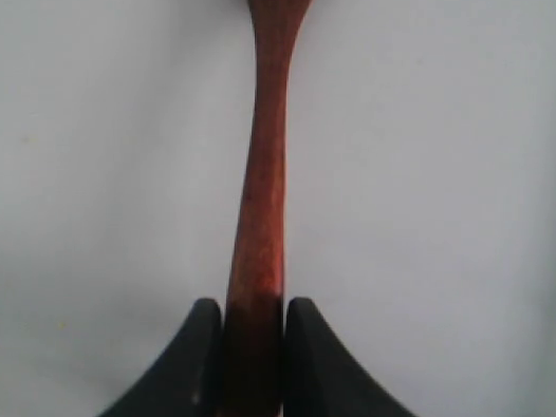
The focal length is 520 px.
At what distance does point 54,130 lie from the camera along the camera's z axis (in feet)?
0.490

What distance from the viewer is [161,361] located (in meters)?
0.088

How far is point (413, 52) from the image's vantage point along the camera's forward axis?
152mm

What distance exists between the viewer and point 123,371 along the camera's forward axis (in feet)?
0.451

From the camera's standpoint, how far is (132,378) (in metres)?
0.137

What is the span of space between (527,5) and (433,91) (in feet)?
0.124

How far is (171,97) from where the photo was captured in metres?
0.151

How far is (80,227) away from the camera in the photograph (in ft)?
0.475

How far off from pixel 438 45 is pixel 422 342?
0.084 meters

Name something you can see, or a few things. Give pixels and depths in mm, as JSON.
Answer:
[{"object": "spoon", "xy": [263, 178], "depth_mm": 112}]

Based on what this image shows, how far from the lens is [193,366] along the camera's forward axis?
0.086m

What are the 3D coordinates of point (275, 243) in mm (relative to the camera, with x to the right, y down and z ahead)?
(-1, 7, 109)

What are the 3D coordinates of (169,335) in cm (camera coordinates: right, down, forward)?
(-2.9, 3.4, 14.0)

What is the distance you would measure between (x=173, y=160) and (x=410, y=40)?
3.03 inches

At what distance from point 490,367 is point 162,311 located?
87 mm
